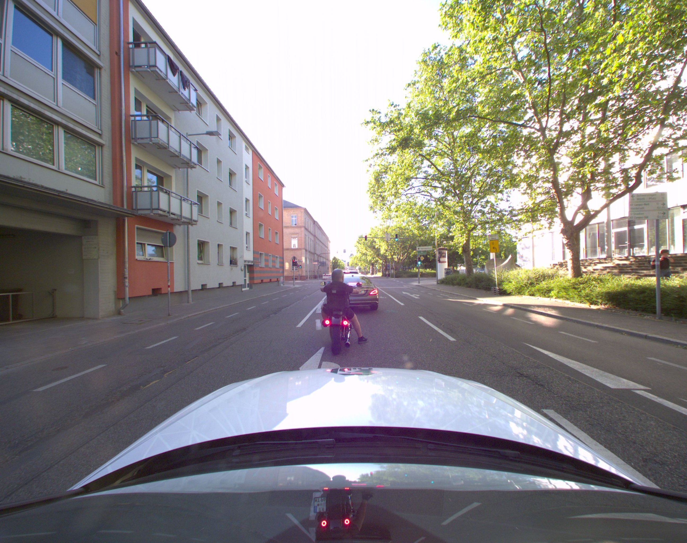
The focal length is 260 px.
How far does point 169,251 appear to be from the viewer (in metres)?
12.3

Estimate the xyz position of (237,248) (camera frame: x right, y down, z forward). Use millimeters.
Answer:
(-8298, -1549, 19157)

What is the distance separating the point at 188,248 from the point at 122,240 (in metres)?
3.57

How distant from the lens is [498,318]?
8.32 metres

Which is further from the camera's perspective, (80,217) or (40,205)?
(80,217)

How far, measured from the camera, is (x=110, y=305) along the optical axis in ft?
30.3

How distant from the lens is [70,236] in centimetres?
905

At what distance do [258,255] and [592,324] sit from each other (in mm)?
22368

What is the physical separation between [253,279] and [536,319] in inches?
794

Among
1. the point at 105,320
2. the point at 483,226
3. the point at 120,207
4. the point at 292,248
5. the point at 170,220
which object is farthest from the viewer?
the point at 292,248

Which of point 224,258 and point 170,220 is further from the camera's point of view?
point 224,258

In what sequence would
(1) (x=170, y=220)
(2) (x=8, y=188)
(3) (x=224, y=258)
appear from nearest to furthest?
(2) (x=8, y=188) < (1) (x=170, y=220) < (3) (x=224, y=258)

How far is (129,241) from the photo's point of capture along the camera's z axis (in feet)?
32.4

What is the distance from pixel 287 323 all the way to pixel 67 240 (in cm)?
855

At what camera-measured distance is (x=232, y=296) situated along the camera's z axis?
54.2ft

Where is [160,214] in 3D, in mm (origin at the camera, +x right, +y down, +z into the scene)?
(-7431, -2170, 10166)

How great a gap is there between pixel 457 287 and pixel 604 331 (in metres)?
14.7

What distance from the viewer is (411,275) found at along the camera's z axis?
172 ft

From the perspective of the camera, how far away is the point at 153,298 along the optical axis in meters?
11.2

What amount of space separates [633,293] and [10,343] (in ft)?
56.4

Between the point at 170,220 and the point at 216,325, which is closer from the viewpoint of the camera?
the point at 216,325

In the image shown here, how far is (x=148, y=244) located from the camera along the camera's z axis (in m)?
11.3

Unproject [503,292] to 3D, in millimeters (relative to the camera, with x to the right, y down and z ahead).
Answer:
(8806, 1266, 14549)
